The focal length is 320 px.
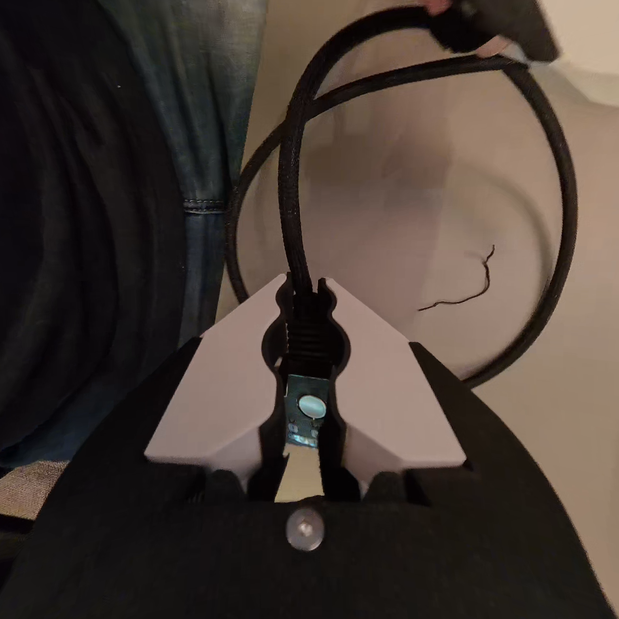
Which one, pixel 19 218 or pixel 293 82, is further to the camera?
pixel 293 82

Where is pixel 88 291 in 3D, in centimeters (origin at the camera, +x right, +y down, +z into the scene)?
(-15.2, -1.2, 21.5)

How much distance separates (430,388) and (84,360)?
24.0 centimetres

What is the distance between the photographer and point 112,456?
62mm

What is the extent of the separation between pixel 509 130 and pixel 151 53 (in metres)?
0.267

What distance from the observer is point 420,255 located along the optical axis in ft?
0.738

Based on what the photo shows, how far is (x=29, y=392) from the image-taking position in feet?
0.659

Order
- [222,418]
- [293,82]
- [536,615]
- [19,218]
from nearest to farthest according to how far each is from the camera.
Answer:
[536,615]
[222,418]
[19,218]
[293,82]

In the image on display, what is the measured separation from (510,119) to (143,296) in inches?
11.46

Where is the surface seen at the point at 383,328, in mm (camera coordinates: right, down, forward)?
(23, 6, 101)

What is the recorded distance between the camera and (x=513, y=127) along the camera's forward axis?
220mm

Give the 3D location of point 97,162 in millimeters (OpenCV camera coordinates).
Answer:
(-142, -98, 211)

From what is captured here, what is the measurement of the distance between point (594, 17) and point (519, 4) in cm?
2.8

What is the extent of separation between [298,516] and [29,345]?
211mm

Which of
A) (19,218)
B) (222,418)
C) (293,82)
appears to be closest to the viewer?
(222,418)

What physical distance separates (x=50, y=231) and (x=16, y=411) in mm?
118

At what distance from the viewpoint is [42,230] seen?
0.627ft

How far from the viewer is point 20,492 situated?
984 millimetres

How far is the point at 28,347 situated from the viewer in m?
0.185

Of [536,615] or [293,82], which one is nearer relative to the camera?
[536,615]

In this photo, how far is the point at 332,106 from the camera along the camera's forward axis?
0.228 meters

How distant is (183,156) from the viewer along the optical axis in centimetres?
25.2

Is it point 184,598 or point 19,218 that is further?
point 19,218
